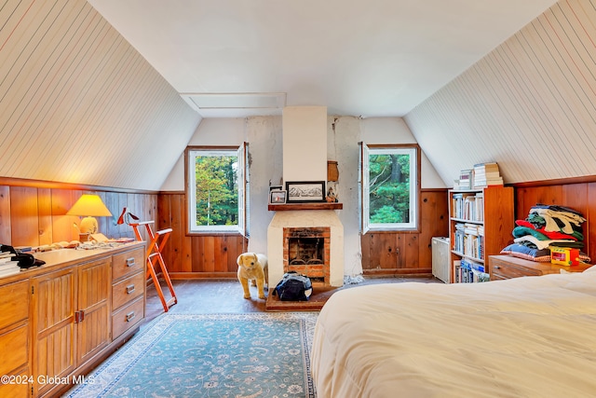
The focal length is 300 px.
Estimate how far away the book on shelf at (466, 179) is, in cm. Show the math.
Opposite edges: (465, 169), (465, 189)
True size ≈ 25.2 cm
Apparent size = 189 - 169 = 20 px
Distance = focal length × true size / apparent size = 300 × 25.2 / 20 = 378.0 cm
